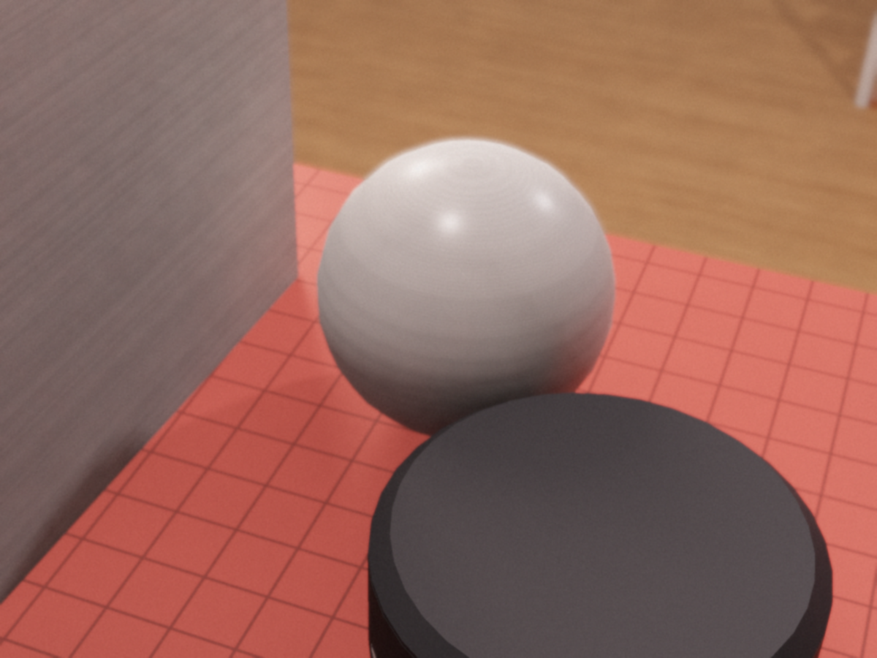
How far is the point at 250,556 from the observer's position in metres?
0.300

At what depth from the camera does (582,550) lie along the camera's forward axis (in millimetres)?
256

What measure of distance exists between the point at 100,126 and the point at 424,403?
0.282ft

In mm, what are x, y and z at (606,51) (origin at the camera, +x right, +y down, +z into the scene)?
(255, -422, 2169)

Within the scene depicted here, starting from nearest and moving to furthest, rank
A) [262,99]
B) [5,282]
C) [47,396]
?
[5,282] < [47,396] < [262,99]

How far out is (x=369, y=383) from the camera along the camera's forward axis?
0.302 m

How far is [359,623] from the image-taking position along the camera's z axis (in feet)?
0.939

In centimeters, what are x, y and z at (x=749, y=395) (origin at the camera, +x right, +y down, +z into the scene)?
(7.5, 1.6, 34.4)

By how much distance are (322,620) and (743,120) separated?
182.1 cm

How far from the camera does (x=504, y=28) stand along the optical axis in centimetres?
222.2

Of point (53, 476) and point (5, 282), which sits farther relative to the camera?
point (53, 476)

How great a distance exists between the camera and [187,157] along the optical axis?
0.307 metres

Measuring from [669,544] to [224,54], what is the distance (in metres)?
0.142

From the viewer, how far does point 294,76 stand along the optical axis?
208.3 centimetres

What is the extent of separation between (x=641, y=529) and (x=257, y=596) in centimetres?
8.2

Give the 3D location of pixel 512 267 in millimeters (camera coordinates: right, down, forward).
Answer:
(15, -12, 287)

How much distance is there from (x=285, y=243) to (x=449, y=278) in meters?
0.090

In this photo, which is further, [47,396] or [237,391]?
[237,391]

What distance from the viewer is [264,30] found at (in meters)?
0.323

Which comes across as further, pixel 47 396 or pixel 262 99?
pixel 262 99

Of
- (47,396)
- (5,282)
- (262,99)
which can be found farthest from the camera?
(262,99)

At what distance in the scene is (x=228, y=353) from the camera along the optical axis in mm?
352
